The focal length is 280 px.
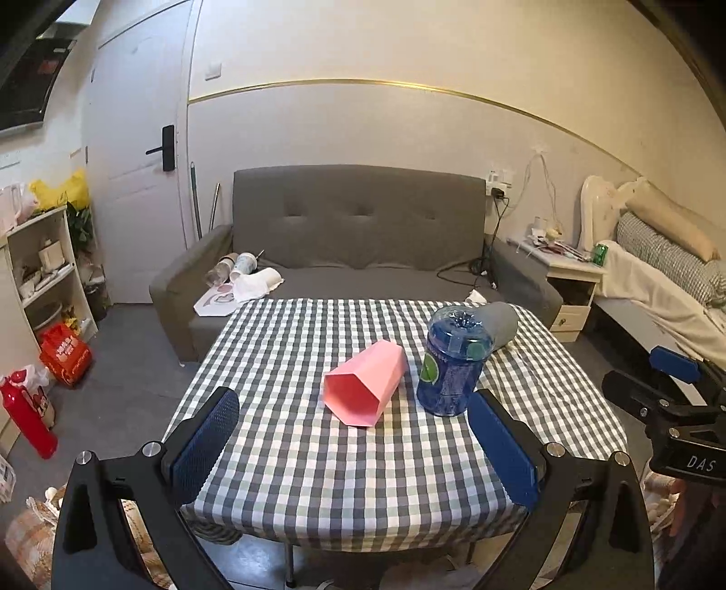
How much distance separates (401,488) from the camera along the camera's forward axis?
0.688 ft

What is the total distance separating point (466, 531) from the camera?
18.2 centimetres

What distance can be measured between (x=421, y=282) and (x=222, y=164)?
1.085 metres

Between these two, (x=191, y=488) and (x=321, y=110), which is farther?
(x=321, y=110)

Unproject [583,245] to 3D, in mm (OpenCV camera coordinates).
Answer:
(1404, -396, 1233)

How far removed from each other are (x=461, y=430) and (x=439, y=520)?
0.109 meters

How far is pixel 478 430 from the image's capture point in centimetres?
9.8

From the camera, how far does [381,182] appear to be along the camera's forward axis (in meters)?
1.101

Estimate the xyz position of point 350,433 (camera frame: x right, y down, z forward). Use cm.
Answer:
(-0.2, 12.5, 26.5)

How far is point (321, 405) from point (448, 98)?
1.373 metres

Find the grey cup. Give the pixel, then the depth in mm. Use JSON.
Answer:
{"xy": [499, 324], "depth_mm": 350}

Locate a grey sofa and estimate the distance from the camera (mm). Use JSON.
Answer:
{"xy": [359, 236], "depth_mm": 1172}

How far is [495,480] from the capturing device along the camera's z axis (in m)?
0.206

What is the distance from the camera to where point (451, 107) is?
99.2 cm

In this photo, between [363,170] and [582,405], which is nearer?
[582,405]

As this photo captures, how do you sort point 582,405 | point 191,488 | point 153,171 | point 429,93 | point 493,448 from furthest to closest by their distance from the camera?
point 153,171, point 429,93, point 582,405, point 493,448, point 191,488

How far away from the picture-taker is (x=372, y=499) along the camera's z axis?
0.200 metres

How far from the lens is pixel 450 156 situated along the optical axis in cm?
111.8

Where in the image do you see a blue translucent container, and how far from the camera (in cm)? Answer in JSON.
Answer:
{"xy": [452, 363], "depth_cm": 24.6}

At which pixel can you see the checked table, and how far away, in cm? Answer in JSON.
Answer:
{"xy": [317, 476], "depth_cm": 22.0}

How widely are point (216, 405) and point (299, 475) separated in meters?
0.171

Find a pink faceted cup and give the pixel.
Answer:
(365, 385)
